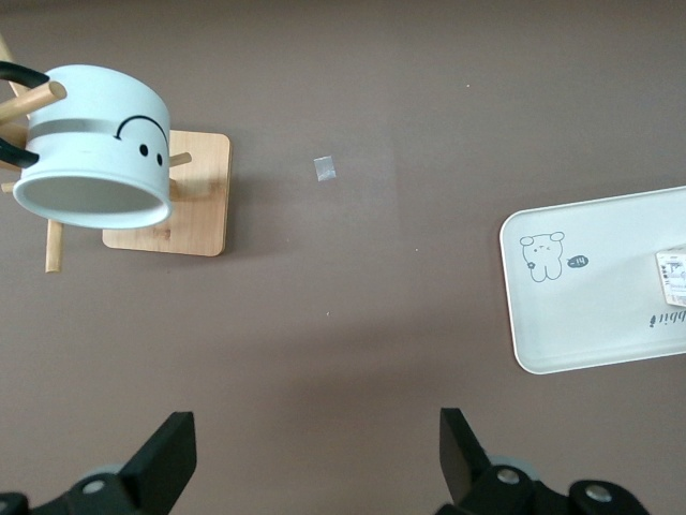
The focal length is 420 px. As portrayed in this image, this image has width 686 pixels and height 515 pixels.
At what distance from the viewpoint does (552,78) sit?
1.776ft

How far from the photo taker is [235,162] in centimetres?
54.4

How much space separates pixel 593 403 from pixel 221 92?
2.124 ft

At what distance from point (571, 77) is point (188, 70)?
0.50 metres

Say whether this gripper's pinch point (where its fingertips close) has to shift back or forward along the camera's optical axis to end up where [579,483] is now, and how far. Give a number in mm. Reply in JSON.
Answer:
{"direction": "back", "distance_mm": 65}

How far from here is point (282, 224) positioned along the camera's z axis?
0.55 metres

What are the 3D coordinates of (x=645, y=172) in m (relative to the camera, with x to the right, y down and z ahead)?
(0.398, -0.120, 0.546)

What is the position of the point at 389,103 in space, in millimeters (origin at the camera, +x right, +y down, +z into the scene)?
(57, -207, 542)

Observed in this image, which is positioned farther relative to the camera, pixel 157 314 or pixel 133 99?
pixel 157 314

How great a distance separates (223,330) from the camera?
55.2cm

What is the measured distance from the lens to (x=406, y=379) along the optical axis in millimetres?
555

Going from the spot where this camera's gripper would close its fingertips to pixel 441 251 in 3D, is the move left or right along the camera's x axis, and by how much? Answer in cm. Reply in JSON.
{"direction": "right", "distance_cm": 13.6}

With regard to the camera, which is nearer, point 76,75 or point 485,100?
point 76,75

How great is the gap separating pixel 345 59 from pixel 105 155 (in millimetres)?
375

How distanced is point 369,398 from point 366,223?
233 mm

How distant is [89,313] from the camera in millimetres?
551

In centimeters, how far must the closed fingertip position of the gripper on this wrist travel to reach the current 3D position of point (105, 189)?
25.4

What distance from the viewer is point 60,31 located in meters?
0.54

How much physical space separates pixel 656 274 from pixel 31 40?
881mm

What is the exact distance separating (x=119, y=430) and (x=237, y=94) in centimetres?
47.5

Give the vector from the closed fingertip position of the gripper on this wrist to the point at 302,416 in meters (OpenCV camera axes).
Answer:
(-0.048, 0.145, 0.392)

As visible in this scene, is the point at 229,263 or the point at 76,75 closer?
the point at 76,75

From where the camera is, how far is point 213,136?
1.752 ft

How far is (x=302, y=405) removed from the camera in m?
0.56

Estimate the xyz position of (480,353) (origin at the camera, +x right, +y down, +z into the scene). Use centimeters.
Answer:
(18.0, 12.2, 55.5)
